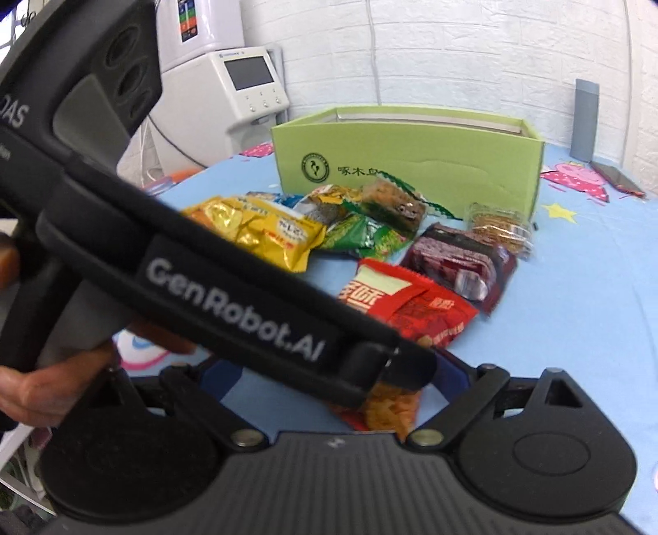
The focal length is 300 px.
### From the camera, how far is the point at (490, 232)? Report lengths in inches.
8.8

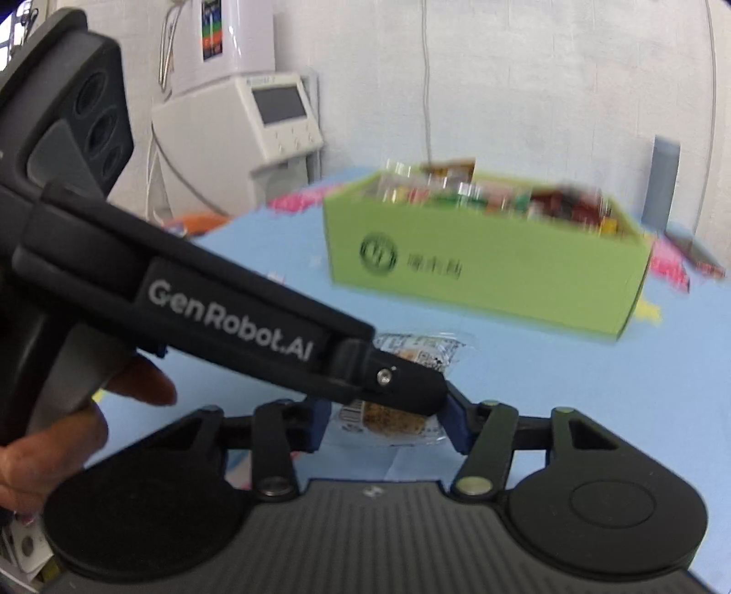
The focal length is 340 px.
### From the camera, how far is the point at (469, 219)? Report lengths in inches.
10.5

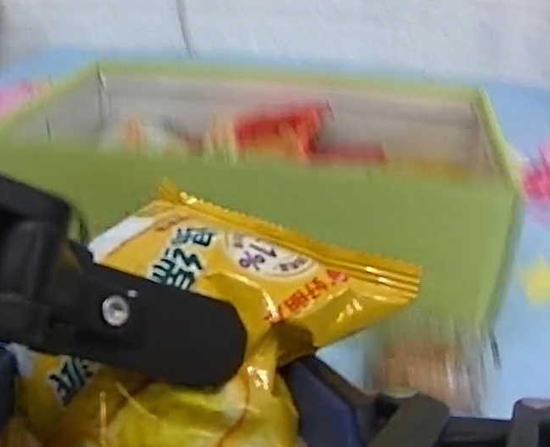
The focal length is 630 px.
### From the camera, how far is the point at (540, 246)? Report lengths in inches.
16.2

